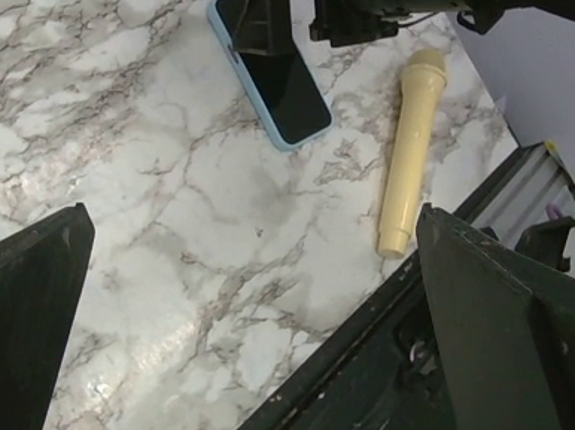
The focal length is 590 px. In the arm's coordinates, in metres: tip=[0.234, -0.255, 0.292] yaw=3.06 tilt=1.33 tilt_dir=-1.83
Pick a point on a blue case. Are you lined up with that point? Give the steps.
Blue case: pixel (215, 20)
Where the gripper would land if lowered straight down: (10, 324)
Offset right in the image ≈ 0.125 m
Offset up in the image ≈ 0.263 m
Image right, in the arm's axes = (cos(yaw), sin(yaw)) = (cos(3.06), sin(3.06)) = (-0.997, 0.082)
Image up, in the arm's axes = (-sin(yaw), cos(yaw)) = (-0.082, -0.997)
Move = offset right × image right + offset up × image up = 0.125 × (-0.997, 0.082) + 0.263 × (-0.082, -0.997) = (-0.146, -0.252) m
New position = tip + move = (0.234, -0.255) + (-0.146, -0.252) = (0.088, -0.507) m
Distance to move = √((-0.146)² + (-0.252)²) = 0.291 m
Lined up (within 0.02 m)? 0.291 ≥ 0.02, so no
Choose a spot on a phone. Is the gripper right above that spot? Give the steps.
Phone: pixel (280, 87)
Where the gripper would land if lowered straight down: (10, 324)
Offset right in the image ≈ 0.191 m
Offset up in the image ≈ 0.214 m
Image right, in the arm's axes = (cos(yaw), sin(yaw)) = (cos(3.06), sin(3.06)) = (-0.997, 0.082)
Image up, in the arm's axes = (-sin(yaw), cos(yaw)) = (-0.082, -0.997)
Move = offset right × image right + offset up × image up = 0.191 × (-0.997, 0.082) + 0.214 × (-0.082, -0.997) = (-0.208, -0.198) m
New position = tip + move = (0.234, -0.255) + (-0.208, -0.198) = (0.026, -0.453) m
Distance to move = √((-0.208)² + (-0.198)²) = 0.287 m
Lined up (within 0.02 m)? 0.287 ≥ 0.02, so no
